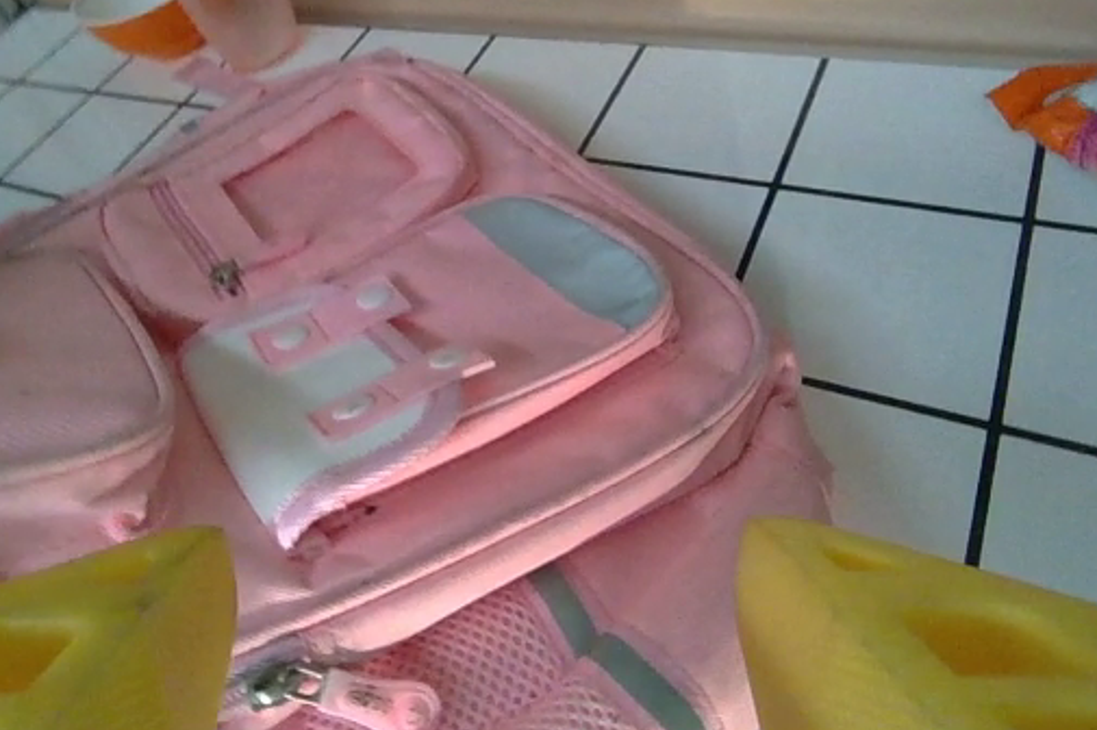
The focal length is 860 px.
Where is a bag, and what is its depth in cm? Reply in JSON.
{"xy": [366, 333], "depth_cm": 29.6}
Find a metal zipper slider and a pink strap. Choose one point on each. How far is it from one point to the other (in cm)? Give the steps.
Metal zipper slider: at (400, 709), depth ≈ 20.0 cm
Pink strap: at (357, 413), depth ≈ 24.8 cm
Gap in the image plane ≈ 6.2 cm
Depth gap = 24.8 − 20.0 = 4.8 cm
Straight-line distance = √(gap in the image plane² + depth gap²) = √(6.2² + 4.8²) = 7.8 cm
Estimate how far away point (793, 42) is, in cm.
47.9
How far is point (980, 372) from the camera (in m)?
0.304
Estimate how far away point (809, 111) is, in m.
0.420
